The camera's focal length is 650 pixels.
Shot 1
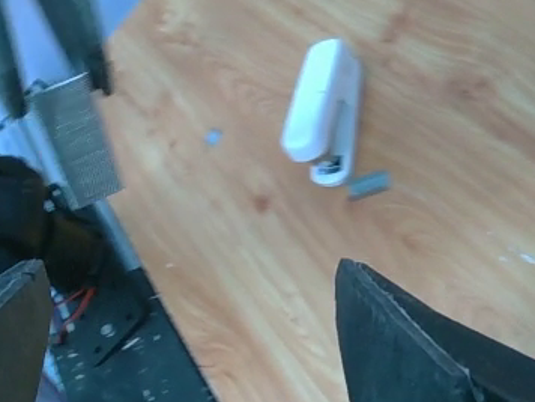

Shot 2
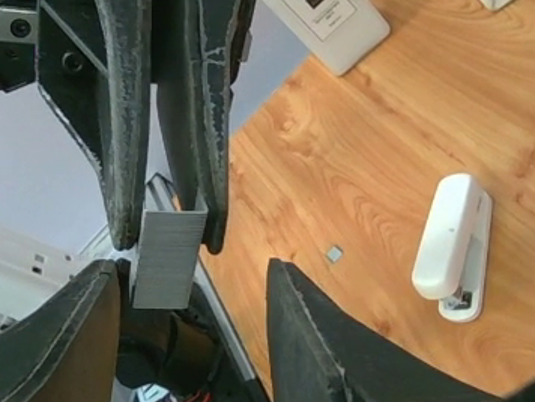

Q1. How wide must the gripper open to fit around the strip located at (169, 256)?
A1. 0.5 in

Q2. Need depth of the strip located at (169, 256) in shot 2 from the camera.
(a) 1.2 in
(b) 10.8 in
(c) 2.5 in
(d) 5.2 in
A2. d

